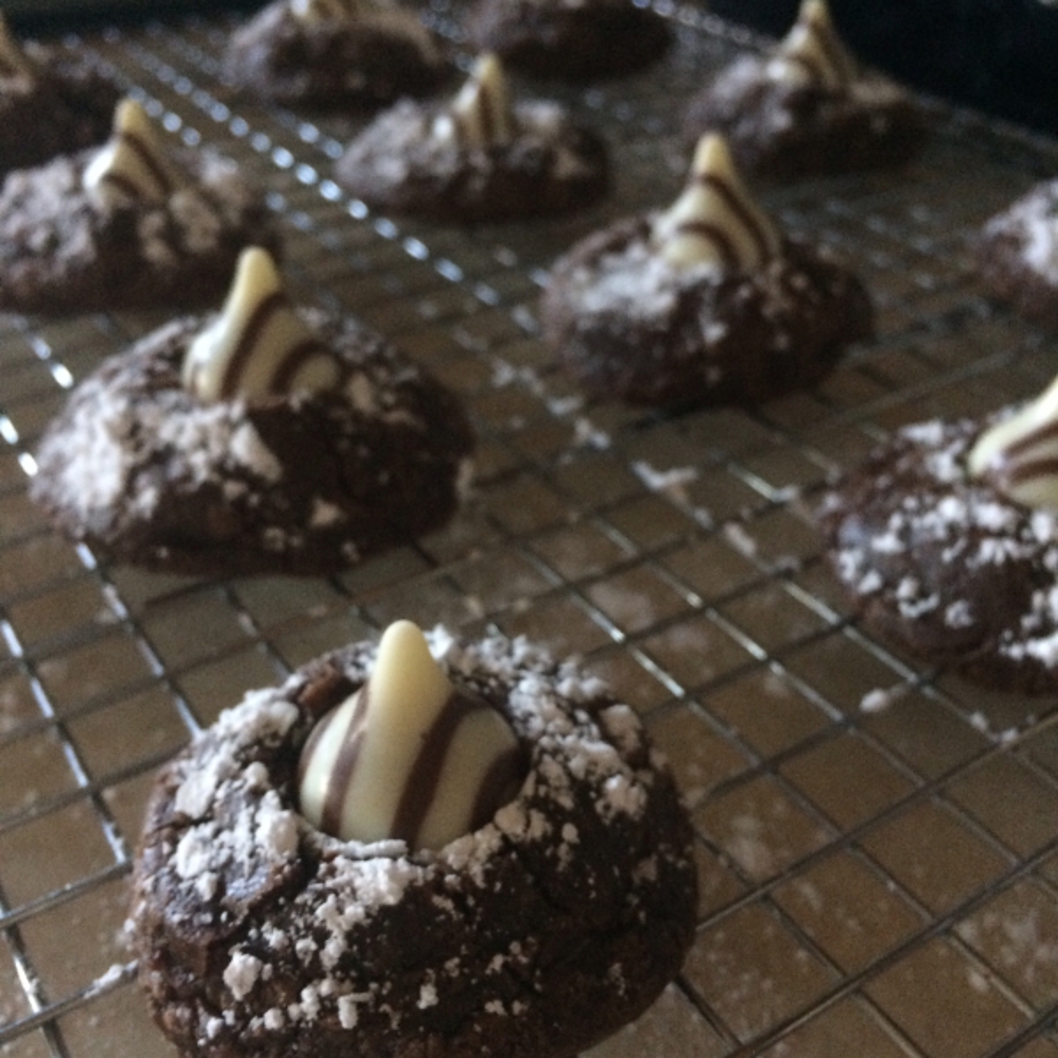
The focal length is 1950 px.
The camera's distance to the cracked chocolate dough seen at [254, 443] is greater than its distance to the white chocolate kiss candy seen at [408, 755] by 56 mm.
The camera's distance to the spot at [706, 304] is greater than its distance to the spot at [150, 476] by 36 mm.
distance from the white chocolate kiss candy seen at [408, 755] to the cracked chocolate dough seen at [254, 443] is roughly 69 mm
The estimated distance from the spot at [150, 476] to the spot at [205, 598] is 18 mm.
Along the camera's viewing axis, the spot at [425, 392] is 263 mm out.
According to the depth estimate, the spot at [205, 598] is 248 mm from the camera.
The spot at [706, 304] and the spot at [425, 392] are 44 mm apart.
